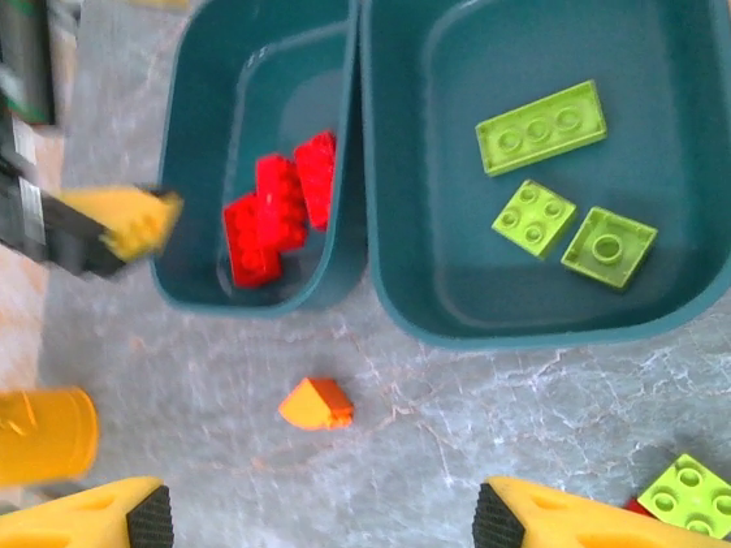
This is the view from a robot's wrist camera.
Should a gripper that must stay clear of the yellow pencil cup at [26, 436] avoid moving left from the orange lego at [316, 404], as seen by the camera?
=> yes
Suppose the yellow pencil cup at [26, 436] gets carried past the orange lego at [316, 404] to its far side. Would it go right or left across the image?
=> right
